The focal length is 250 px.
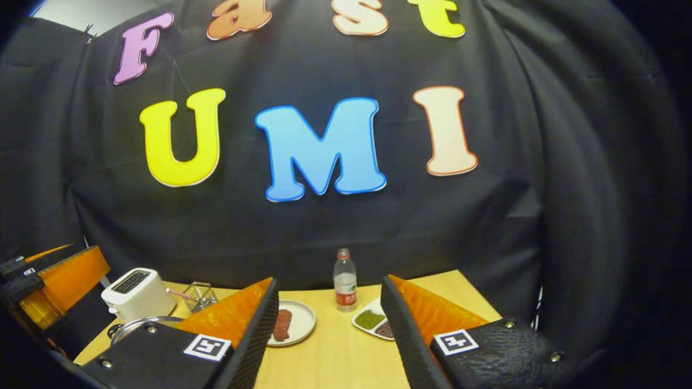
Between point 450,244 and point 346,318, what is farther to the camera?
point 450,244

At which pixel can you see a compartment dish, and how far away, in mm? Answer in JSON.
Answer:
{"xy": [371, 320], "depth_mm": 561}

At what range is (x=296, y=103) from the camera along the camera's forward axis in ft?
2.060

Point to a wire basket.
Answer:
[201,295]

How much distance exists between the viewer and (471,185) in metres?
0.681

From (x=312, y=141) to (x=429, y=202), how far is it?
398mm

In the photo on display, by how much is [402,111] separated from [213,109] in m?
0.573

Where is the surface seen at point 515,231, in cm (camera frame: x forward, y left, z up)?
(69.8, -60.9, -15.5)

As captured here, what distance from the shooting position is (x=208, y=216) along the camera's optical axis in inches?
27.23

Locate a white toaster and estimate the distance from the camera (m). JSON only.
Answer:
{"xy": [135, 292], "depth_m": 0.400}

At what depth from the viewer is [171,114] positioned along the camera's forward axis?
61.0 cm

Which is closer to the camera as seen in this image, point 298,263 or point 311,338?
point 311,338

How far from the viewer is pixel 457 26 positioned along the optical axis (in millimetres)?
568

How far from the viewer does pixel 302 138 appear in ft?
2.128

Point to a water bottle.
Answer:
(344,280)

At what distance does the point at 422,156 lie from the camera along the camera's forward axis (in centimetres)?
66.5

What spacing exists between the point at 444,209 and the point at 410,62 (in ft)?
1.681

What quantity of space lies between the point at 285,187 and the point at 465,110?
1.996 ft

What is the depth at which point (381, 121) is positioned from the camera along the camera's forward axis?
644mm

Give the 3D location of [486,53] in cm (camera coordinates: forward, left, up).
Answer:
(58.3, -49.7, 52.6)
